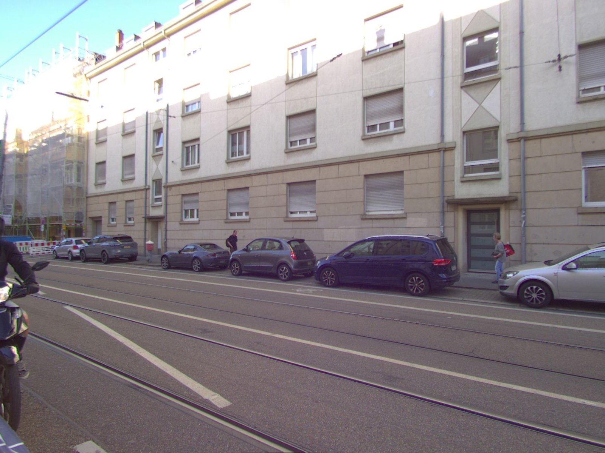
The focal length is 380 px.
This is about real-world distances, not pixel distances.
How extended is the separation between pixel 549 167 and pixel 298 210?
9868 mm

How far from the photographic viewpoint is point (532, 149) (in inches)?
489

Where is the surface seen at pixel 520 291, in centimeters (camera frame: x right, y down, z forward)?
(518, 152, 925)

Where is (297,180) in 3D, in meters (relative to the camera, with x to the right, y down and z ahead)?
(-0.24, -2.12, 17.79)

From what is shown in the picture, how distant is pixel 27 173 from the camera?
33318 mm

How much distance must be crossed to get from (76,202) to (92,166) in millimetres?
3932

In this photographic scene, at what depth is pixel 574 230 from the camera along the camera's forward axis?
1174 cm

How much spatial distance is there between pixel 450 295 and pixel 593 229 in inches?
192

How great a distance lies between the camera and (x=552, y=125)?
12.1 metres

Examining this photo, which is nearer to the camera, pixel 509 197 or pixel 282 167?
pixel 509 197

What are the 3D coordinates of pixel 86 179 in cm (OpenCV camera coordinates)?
(-1797, -377, 3046)

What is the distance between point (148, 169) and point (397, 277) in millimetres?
20180

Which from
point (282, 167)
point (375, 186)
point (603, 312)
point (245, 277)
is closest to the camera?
point (603, 312)

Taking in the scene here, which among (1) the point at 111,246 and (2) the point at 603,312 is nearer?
(2) the point at 603,312

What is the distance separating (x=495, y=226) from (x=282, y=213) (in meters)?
9.10

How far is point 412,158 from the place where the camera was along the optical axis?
576 inches

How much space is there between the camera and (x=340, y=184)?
647 inches

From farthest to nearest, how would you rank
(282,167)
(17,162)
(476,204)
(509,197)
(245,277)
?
(17,162) → (282,167) → (245,277) → (476,204) → (509,197)

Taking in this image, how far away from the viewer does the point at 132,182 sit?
2642 centimetres

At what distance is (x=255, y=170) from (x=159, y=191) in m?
10.3

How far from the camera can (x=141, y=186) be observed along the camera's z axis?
25.6 metres

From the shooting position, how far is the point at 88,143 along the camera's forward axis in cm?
3051

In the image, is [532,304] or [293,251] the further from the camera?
[293,251]
